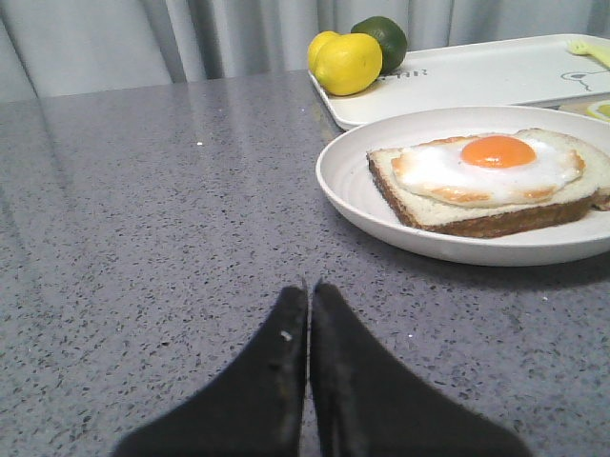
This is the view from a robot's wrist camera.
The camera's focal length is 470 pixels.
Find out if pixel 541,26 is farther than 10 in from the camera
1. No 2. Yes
2
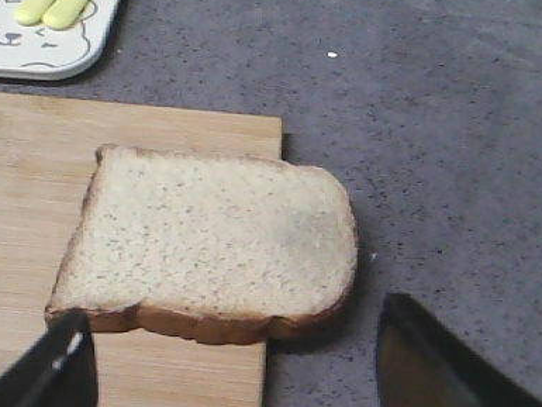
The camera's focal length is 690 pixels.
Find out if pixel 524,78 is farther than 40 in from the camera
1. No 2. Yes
1
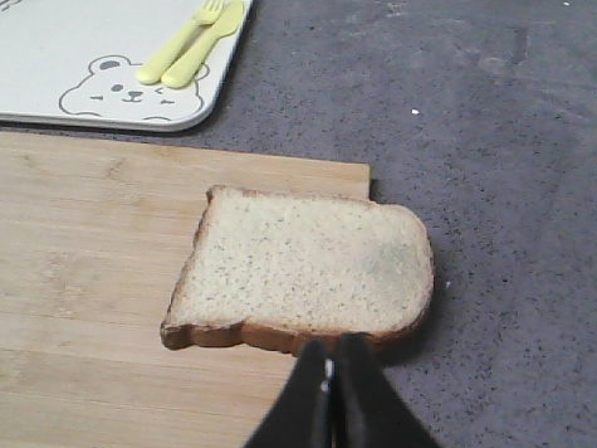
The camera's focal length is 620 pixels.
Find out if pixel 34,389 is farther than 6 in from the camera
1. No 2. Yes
2
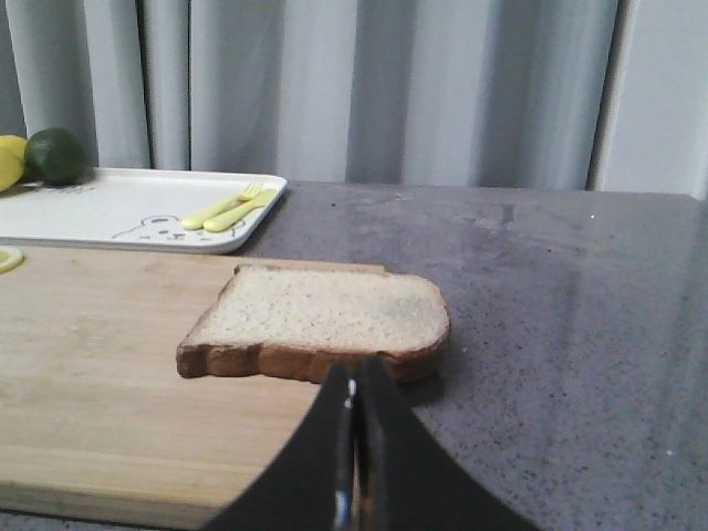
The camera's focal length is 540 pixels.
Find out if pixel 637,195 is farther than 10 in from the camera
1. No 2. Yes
2
